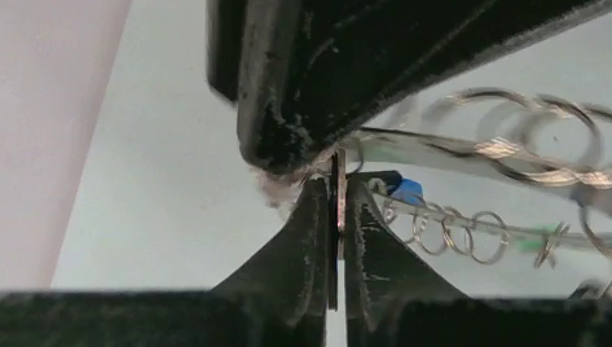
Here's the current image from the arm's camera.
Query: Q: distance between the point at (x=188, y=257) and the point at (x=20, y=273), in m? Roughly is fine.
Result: 0.26 m.
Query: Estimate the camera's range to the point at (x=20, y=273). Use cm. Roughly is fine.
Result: 67 cm.
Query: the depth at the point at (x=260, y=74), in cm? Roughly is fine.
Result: 8 cm.
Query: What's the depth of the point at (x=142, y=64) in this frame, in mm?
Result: 604 mm.
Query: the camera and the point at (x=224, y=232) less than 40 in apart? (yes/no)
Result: Yes.
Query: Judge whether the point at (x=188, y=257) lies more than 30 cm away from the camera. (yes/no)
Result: Yes.
